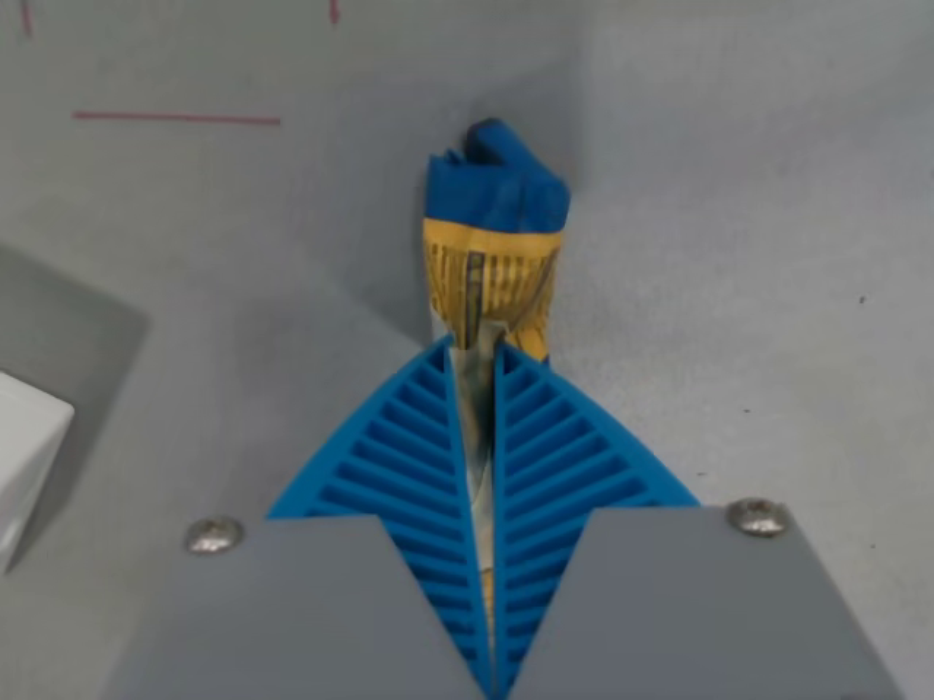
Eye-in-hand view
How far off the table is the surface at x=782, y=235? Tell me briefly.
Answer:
It's 0.0 centimetres up.
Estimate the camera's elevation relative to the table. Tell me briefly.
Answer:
The camera is at 20.0 centimetres.
